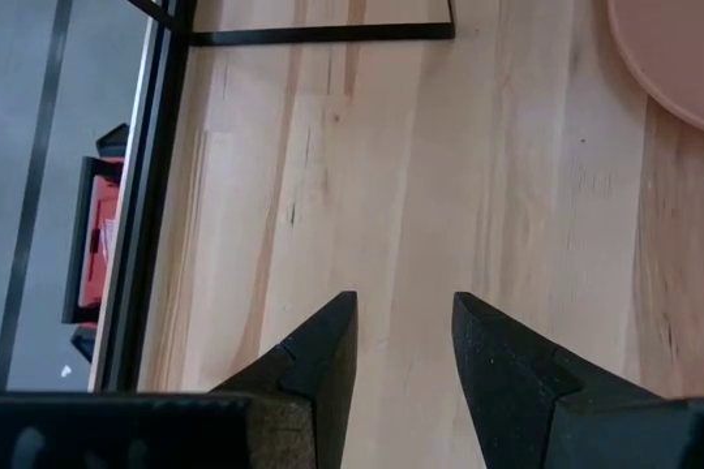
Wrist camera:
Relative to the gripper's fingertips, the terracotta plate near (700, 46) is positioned 17.5 cm right, 7.7 cm up and 16.3 cm forward.
